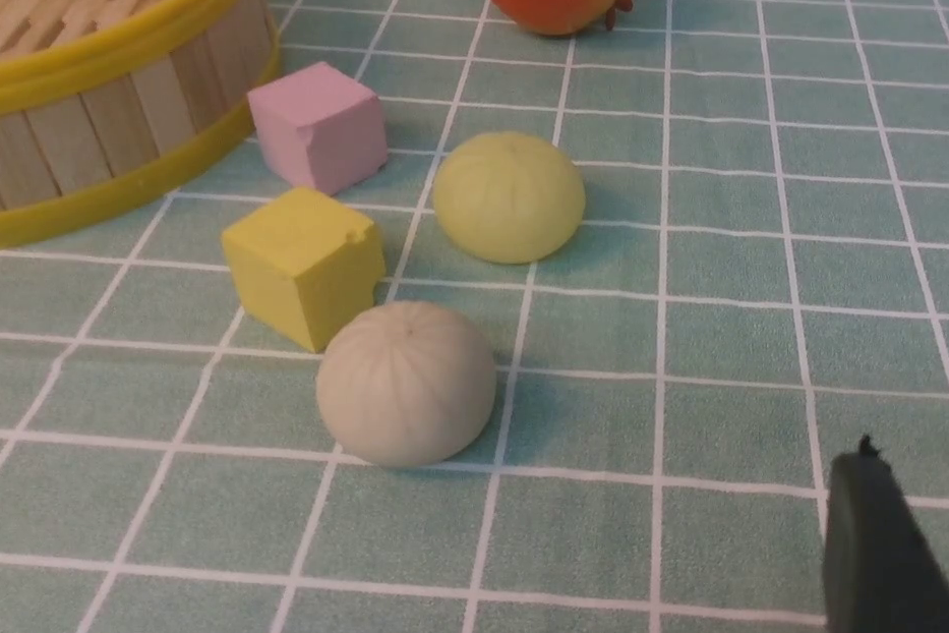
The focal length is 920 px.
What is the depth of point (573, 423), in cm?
29.3
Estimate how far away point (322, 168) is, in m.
0.366
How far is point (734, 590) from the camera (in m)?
0.251
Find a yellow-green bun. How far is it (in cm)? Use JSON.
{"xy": [508, 197], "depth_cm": 32.5}
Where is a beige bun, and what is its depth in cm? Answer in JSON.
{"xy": [406, 384], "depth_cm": 25.7}
